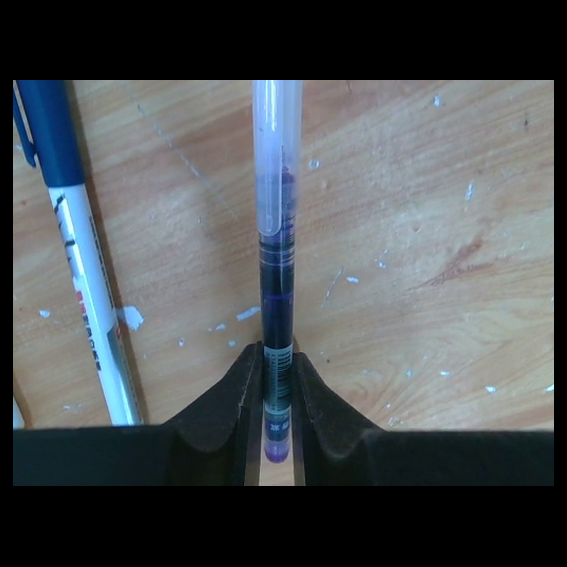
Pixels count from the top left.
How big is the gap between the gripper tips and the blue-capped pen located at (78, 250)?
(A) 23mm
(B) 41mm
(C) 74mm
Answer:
(C)
